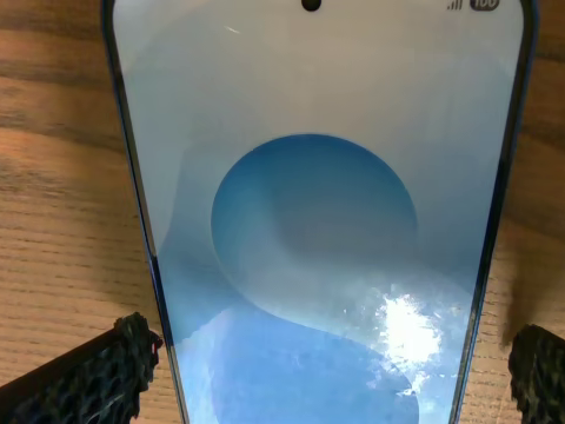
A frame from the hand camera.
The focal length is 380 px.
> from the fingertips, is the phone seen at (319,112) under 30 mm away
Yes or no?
no
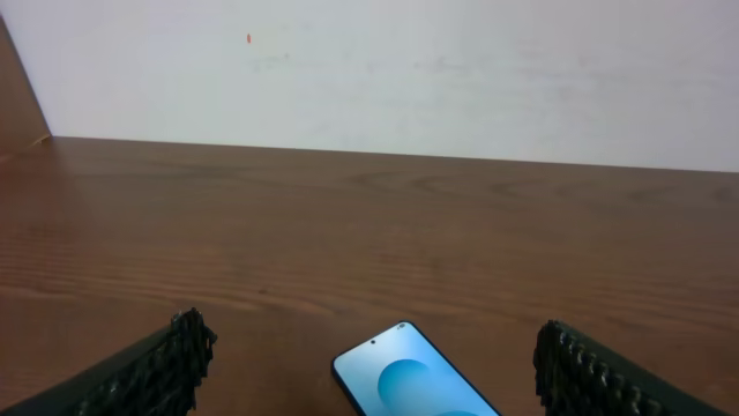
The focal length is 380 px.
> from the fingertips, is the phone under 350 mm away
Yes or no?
yes
